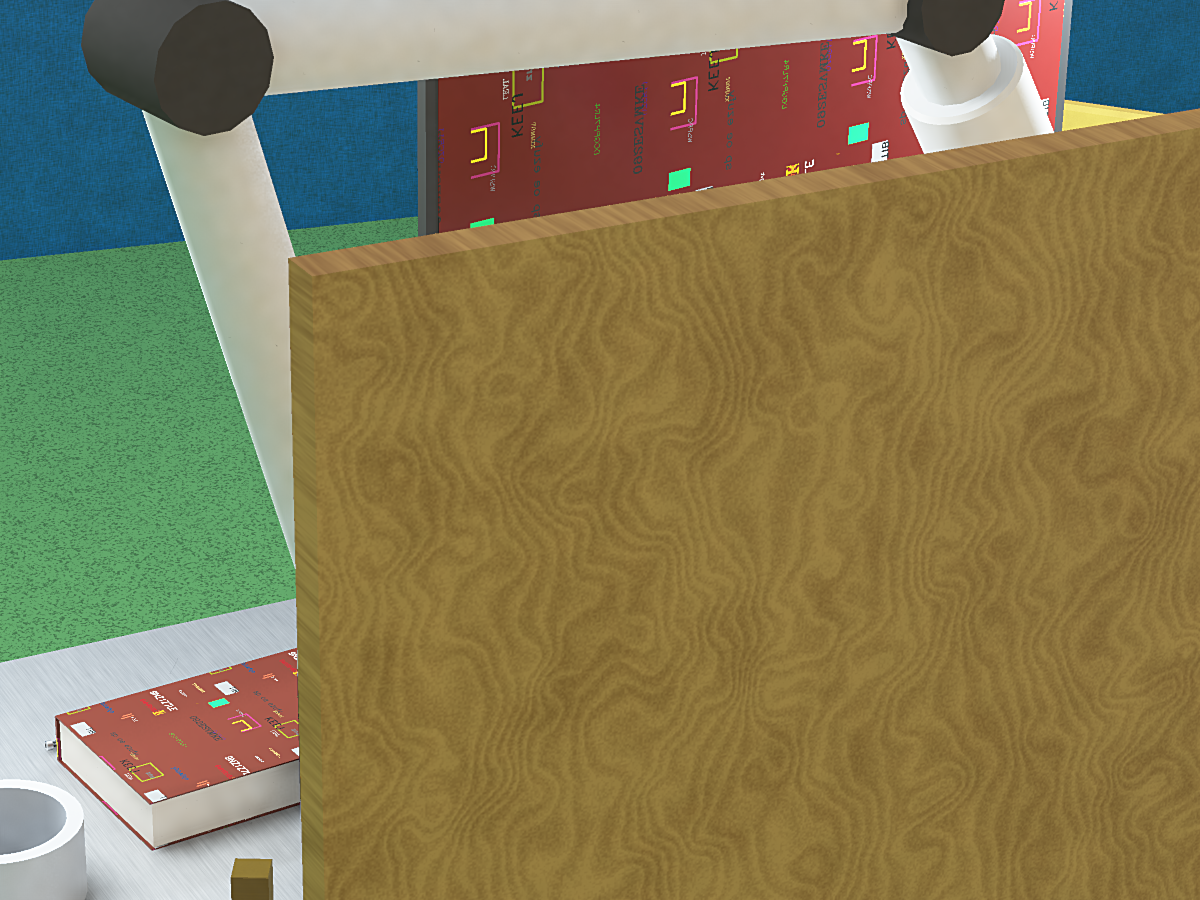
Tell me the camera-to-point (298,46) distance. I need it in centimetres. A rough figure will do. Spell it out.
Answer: One hundred forty-seven centimetres.
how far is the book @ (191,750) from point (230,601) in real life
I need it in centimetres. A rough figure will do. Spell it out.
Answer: Two hundred six centimetres.
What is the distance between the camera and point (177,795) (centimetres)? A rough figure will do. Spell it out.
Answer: One hundred eighty-three centimetres.
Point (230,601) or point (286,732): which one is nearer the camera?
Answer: Point (286,732).
